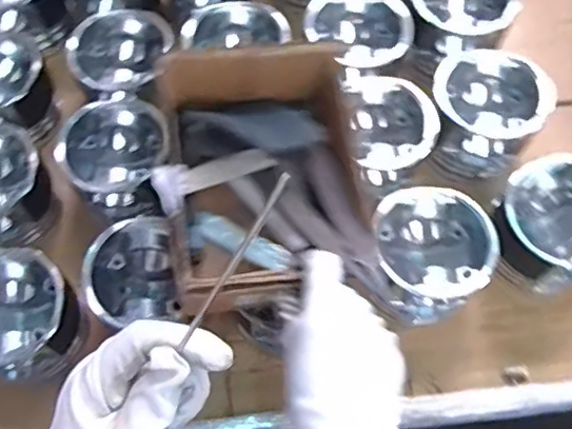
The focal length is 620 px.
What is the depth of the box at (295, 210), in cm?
50.1
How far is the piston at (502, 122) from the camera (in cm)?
68.2
